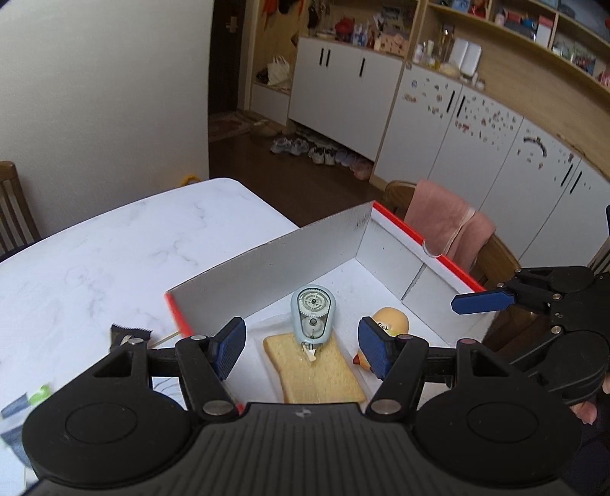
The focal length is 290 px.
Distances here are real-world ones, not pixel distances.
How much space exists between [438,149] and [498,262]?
1.356 meters

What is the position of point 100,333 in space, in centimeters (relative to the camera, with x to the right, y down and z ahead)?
(-25.3, 10.5, 27.8)

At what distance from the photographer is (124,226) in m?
0.412

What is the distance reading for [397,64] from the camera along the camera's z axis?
1513 mm

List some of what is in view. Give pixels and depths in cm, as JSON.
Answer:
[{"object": "worktop", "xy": [114, 252], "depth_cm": 37.1}]

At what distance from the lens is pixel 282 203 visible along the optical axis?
70.43 inches

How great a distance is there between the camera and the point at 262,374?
286 millimetres

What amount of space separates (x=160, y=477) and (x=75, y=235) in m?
0.509

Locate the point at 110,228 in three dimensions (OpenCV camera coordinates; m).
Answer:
(-0.328, -0.036, 0.403)

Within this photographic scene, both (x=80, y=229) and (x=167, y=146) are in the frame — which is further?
(x=167, y=146)

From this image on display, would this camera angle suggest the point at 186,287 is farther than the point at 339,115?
No

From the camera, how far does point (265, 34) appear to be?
2.277m

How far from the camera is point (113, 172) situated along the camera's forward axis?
0.958 metres

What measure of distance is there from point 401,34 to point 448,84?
0.614 metres

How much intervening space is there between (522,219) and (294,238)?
5.515 ft

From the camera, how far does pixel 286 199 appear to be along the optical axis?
182.2cm

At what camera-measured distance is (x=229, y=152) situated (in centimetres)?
221.1
